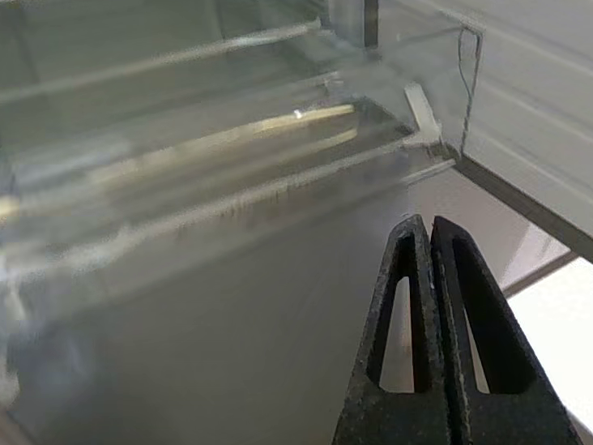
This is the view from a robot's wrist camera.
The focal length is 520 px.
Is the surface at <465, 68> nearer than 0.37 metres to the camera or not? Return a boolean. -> False
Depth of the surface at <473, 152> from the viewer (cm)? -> Roughly 53.6 centimetres.
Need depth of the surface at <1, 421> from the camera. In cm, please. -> It's 77.1 centimetres away.
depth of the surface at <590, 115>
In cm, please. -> Somewhere near 39.9 centimetres.
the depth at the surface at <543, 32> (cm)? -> Close to 40.9 centimetres.
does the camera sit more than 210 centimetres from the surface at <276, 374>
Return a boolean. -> False
